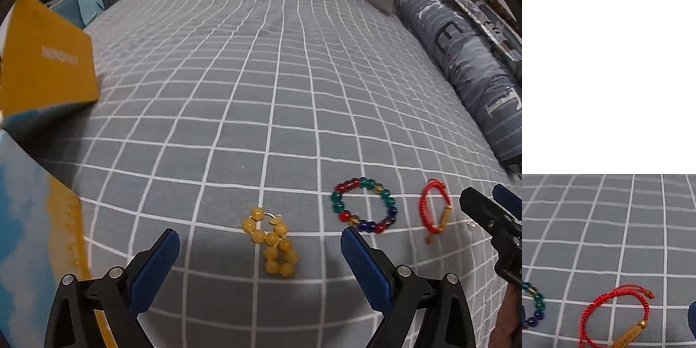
The distance between the lens and pixel <690, 233> is 25 centimetres.
As far as I can tell, pixel <689, 175> is 33 centimetres from the camera.
The picture puts pixel <681, 246> at a depth of 24 centimetres.
The distance from the camera to pixel <636, 322> is 19 centimetres.
Pixel <622, 291> appears at a camera distance of 20 centimetres.
In camera coordinates, pixel <548, 346> has a depth of 17 centimetres.
Seen from the camera, pixel <682, 200> lies at a depth of 29 centimetres.
